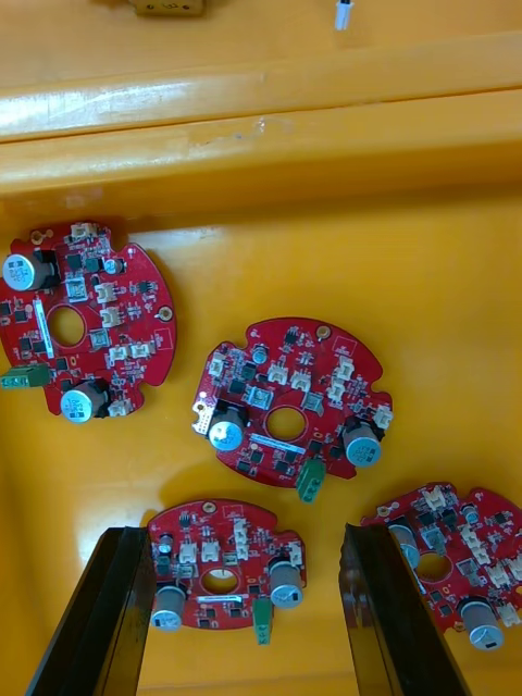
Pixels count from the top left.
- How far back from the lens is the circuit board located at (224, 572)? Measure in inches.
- ~8.9 inches
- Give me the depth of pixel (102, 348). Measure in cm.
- ~20.0 centimetres
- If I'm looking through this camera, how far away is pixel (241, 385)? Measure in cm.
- ~20.2 centimetres
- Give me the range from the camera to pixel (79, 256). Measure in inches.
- ~7.6 inches
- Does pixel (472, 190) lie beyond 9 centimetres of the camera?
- Yes
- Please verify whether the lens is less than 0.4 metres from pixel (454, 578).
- Yes
